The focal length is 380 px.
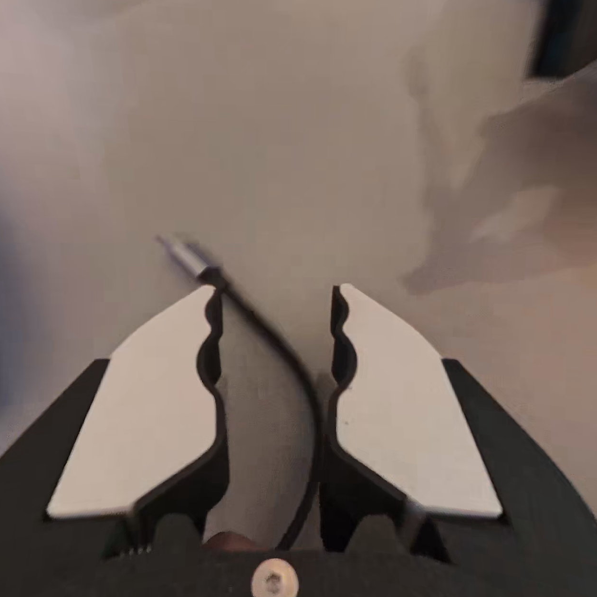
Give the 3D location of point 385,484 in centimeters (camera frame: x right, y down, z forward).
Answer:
(1.5, 3.2, 6.4)

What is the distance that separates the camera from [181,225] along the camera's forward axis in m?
0.209

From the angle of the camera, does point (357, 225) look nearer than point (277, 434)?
No

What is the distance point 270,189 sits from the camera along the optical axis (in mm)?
219

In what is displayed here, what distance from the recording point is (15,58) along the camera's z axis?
0.835 feet

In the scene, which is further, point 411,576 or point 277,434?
point 277,434

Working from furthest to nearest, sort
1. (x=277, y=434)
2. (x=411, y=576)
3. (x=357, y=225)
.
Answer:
(x=357, y=225) > (x=277, y=434) > (x=411, y=576)

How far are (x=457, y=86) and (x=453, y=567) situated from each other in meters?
0.268

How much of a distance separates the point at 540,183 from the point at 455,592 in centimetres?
23.0

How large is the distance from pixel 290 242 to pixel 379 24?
17.5 cm

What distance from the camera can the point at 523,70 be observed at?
254 mm

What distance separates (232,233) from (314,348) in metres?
0.077

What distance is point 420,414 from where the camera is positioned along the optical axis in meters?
0.078

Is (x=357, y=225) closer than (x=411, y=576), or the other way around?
(x=411, y=576)

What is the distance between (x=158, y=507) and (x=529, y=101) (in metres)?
0.287

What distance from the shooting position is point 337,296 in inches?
4.71

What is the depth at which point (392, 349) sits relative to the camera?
0.097 m

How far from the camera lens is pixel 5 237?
0.205 m

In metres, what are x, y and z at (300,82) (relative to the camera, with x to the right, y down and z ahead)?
(0.001, -0.135, 0.249)

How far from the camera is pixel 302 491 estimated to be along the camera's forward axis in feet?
0.527

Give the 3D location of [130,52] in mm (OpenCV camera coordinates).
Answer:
(-112, -162, 258)

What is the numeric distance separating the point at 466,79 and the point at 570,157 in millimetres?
78

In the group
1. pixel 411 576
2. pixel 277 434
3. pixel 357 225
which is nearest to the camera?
pixel 411 576
